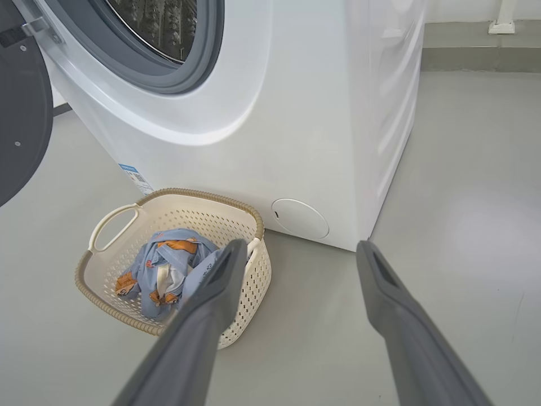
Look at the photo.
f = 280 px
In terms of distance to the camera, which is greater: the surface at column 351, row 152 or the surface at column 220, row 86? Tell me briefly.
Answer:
The surface at column 220, row 86 is farther.
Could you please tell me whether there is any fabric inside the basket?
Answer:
Yes, there is.
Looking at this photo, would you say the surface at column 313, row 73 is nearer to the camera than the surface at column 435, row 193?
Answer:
yes
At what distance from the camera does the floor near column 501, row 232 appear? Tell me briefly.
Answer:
I'd estimate 42.9 cm.
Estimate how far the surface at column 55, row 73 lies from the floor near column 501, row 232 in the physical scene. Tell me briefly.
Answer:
They're about 81.0 cm apart.
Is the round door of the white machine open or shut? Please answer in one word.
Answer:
Open
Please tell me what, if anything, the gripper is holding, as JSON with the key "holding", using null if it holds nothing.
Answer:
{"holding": null}
